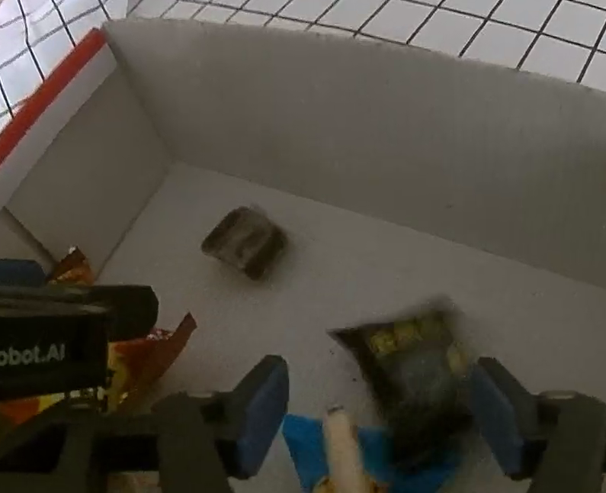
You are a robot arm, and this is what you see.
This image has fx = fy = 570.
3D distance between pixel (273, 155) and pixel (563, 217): 14.3 centimeters
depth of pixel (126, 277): 30.5 centimeters
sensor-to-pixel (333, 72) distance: 21.4 centimeters
